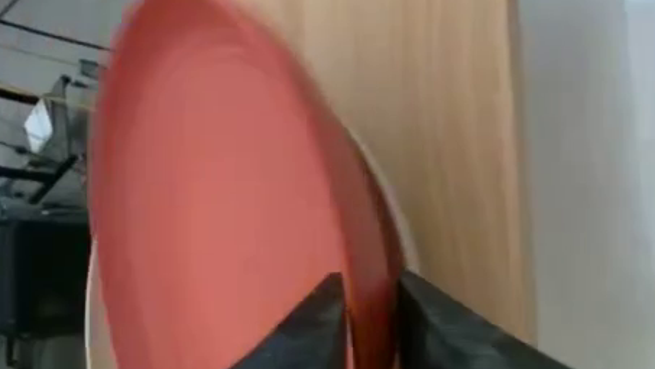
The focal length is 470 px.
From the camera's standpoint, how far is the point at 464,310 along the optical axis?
3.24 inches

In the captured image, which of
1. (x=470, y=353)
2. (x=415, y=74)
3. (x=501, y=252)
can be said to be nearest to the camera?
(x=470, y=353)

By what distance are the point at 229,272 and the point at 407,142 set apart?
0.082 metres

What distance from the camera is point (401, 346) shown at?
0.325 ft

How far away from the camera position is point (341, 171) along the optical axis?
104 mm

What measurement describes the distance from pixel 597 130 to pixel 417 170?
0.161 metres

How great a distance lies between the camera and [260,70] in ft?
0.481

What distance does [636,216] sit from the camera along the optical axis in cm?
24.6

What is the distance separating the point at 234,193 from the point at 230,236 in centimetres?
1.7

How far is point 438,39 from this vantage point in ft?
0.531

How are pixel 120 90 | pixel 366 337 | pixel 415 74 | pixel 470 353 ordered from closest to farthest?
pixel 470 353 → pixel 366 337 → pixel 415 74 → pixel 120 90

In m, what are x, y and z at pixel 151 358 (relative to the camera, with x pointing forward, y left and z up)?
(0.202, 0.078, -0.077)

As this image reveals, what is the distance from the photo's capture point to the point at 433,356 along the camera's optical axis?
79 millimetres

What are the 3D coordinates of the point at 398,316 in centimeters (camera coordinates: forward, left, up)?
(10.1, -1.6, -2.9)

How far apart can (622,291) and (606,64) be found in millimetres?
127

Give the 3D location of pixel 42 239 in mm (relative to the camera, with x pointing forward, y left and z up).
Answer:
(2073, 1269, -246)

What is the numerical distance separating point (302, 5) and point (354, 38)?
3.8 centimetres

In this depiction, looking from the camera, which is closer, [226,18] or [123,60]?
[226,18]

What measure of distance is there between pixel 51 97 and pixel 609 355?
3.278 m

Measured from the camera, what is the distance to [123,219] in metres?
0.218

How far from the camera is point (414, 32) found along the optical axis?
0.169 meters

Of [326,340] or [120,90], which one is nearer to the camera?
[326,340]

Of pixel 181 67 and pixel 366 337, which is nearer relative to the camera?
pixel 366 337
